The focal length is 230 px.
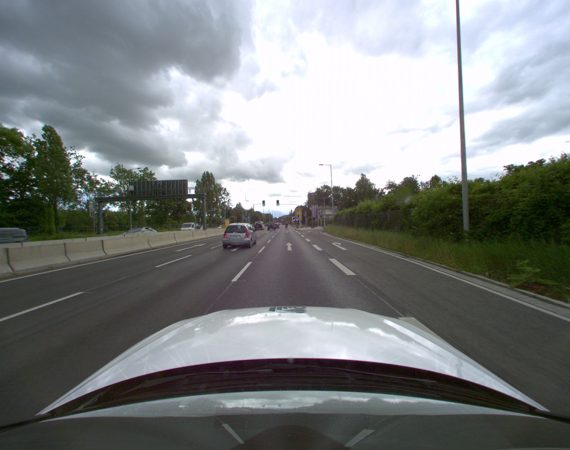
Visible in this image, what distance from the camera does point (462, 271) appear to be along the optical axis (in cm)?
696

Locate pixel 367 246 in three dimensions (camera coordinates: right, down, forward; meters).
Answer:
(5.09, 1.31, 14.15)

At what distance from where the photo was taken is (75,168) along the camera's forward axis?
34.1 m

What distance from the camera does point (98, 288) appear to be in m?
5.50

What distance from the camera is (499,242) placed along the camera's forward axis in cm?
680

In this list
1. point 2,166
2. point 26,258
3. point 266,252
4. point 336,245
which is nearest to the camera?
point 26,258

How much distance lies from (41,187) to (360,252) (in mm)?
35447

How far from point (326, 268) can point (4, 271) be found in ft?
32.5

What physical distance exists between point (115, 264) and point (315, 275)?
7.75 m

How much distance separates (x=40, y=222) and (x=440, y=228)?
146ft

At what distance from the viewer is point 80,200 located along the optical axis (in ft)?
132

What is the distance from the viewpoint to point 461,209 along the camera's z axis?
9240mm

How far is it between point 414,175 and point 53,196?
82.7m

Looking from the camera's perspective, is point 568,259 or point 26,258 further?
point 26,258

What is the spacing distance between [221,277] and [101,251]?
8.01 metres

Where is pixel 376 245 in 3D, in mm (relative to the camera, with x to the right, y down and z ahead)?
(5768, 1306, 14383)

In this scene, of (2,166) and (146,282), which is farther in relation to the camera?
(2,166)

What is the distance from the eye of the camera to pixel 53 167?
2711 centimetres

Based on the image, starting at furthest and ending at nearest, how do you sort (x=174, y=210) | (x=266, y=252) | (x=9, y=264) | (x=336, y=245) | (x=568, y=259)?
(x=174, y=210), (x=336, y=245), (x=266, y=252), (x=9, y=264), (x=568, y=259)

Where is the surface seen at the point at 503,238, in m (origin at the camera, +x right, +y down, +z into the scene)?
(7.34, 0.44, 7.66)

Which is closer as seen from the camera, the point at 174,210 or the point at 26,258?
the point at 26,258

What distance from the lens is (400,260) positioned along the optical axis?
9.05m

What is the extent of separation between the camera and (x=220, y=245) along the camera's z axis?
15.9 meters
